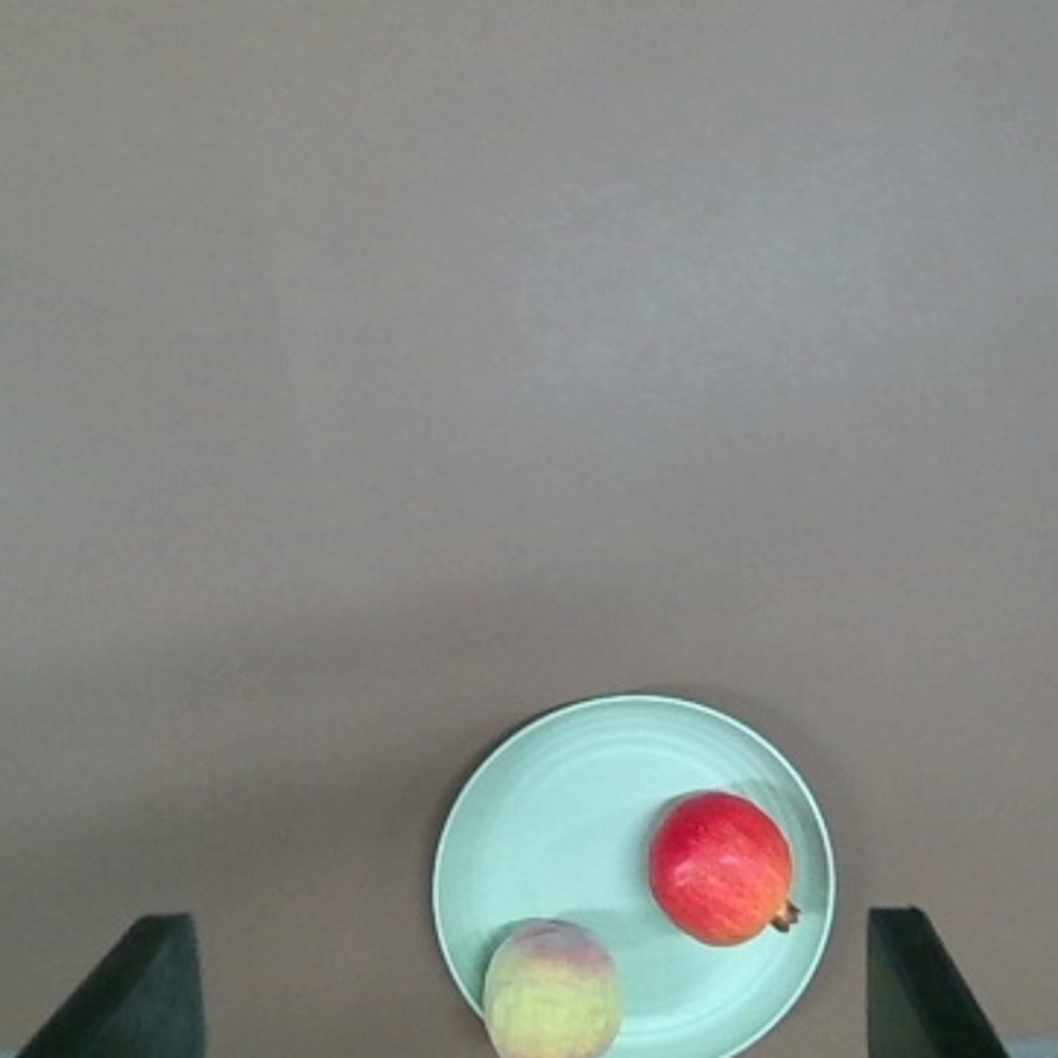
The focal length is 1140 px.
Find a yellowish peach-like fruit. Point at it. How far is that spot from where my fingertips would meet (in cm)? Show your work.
Where the fingertips would meet: at (534, 930), depth ≈ 16.4 cm
Yellowish peach-like fruit: at (547, 995), depth ≈ 59.0 cm
Ahead = object depth − fingertip depth = 59.0 − 16.4 = 42.6 cm
Right of the fingertips ≈ -2.1 cm
Down from the fingertips ≈ 18.9 cm
Total distance = √(ahead² + right² + down²) = √(42.6² + (-2.1)² + 18.9²) = 46.7 cm
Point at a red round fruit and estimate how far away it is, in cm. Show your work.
Pixel: (720, 866)
Edges: (721, 793), (721, 945)
Apparent size = 945 − 793 = 152 px
Real size ≈ 7.9 cm
Distance = focal length × real size / apparent size = 1140 × 7.9 / 152 = 59.2 cm
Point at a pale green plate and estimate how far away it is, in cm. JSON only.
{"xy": [588, 822], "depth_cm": 64.6}
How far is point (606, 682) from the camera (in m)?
0.645
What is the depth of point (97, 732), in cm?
63.9
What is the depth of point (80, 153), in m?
0.609
